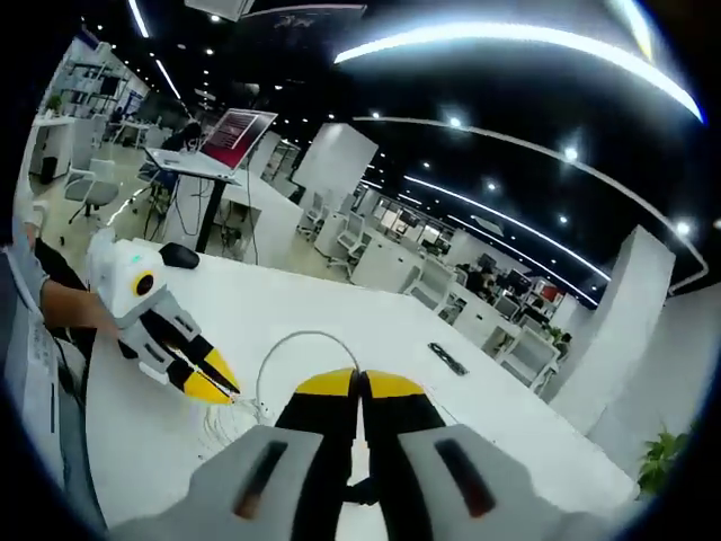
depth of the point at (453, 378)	0.607 meters
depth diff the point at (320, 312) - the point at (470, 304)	-1.715 meters
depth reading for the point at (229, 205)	2.247 meters
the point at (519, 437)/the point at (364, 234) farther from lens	the point at (364, 234)
